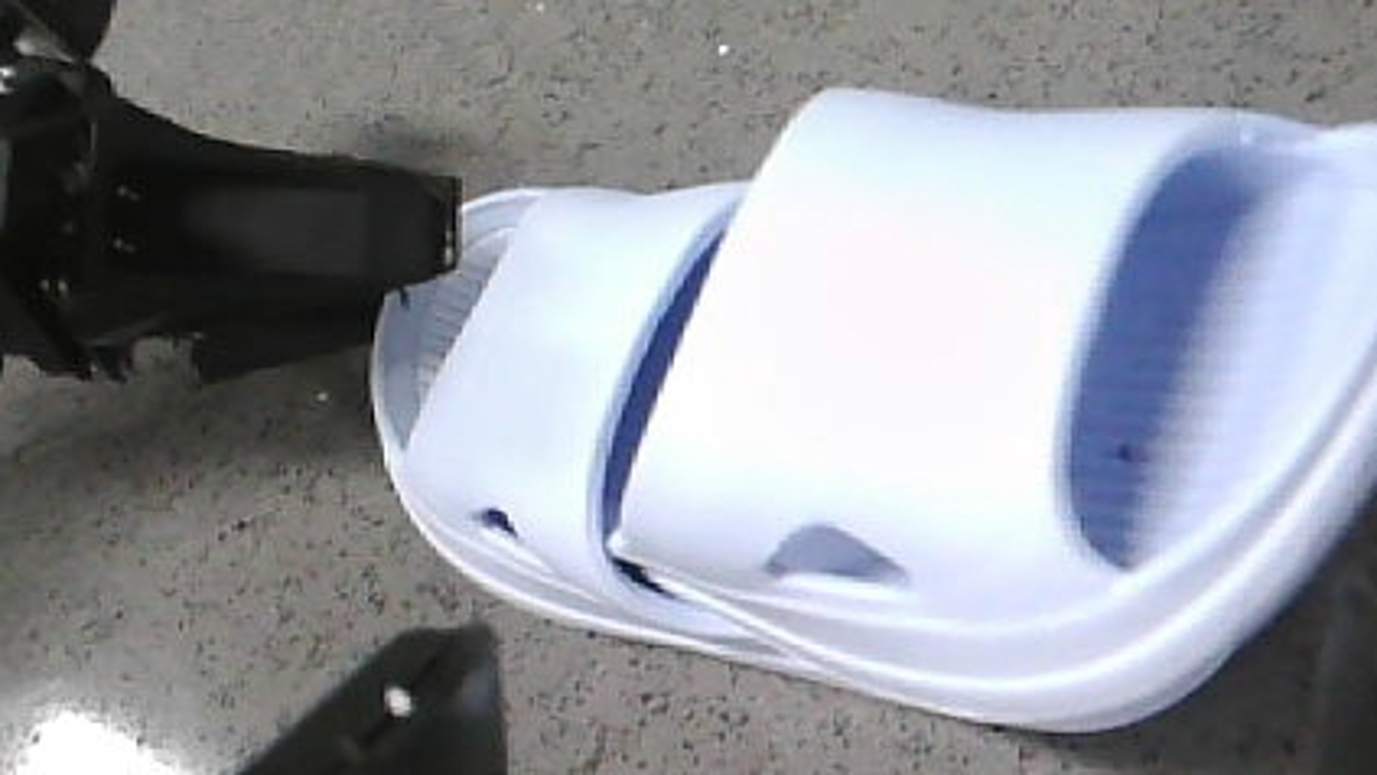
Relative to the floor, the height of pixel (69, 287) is 9.6 cm.
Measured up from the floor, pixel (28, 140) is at 12.7 cm.
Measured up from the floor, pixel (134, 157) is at 10.4 cm.
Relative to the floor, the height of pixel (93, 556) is 0.0 cm.
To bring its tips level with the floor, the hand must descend 17.1 cm.
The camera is 27.2 cm above the floor.
